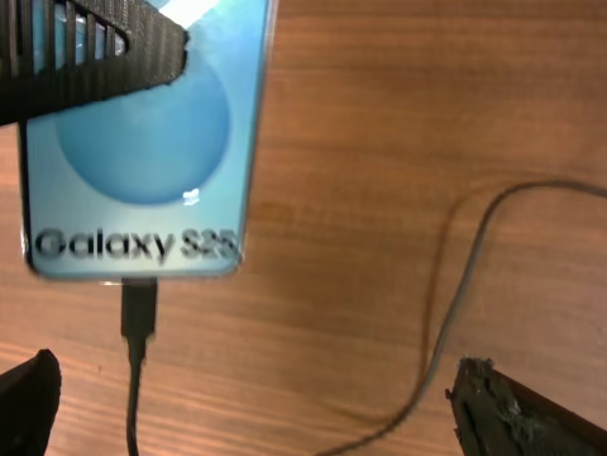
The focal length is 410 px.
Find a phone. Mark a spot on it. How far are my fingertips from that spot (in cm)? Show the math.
Where the fingertips would meet: pixel (255, 377), depth ≈ 9.5 cm
Phone: pixel (138, 158), depth ≈ 12.7 cm
Forward = object depth - fingertip depth = 12.7 - 9.5 = 3.2 cm
Right of the fingertips ≈ -3.6 cm
Down from the fingertips ≈ -5.6 cm
Straight-line distance = √(forward² + right² + down²) = √(3.2² + (-3.6)² + (-5.6)²) = 7.4 cm
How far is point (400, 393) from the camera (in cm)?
28.6
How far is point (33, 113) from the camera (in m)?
0.101
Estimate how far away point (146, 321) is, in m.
0.153
